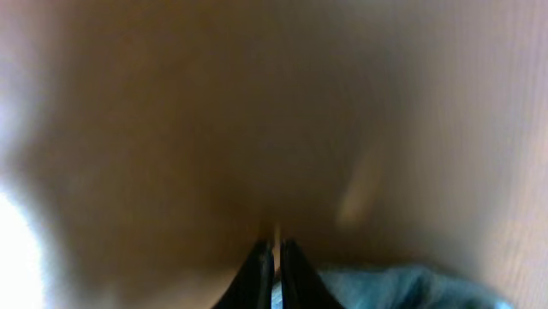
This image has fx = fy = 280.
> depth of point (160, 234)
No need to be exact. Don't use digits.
Eight centimetres
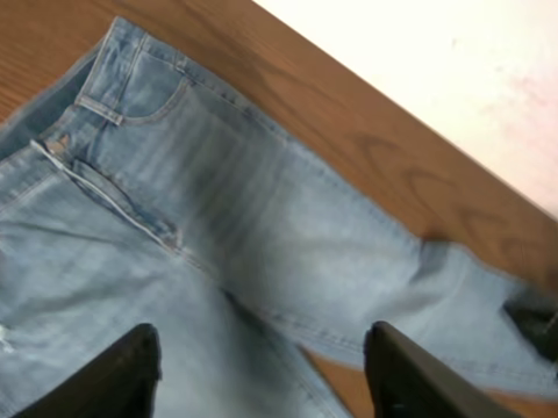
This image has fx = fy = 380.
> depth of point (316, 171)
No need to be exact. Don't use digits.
Fifty-two centimetres
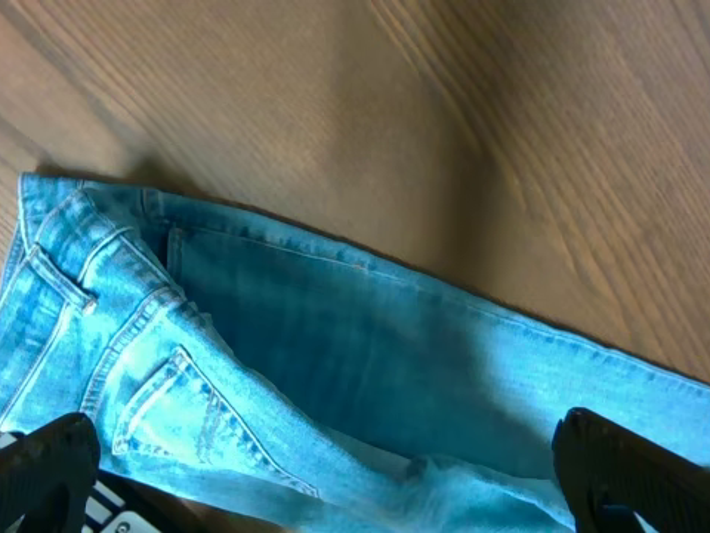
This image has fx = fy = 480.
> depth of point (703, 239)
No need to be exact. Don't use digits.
Forty-five centimetres
